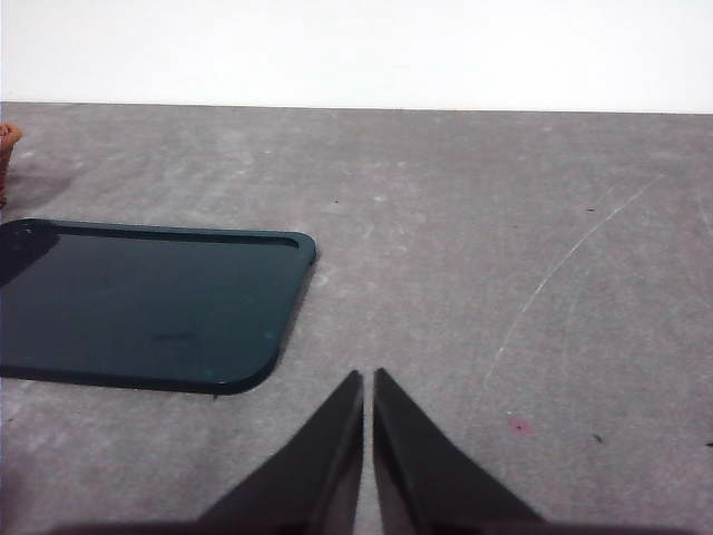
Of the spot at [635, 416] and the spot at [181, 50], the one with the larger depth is the spot at [181, 50].
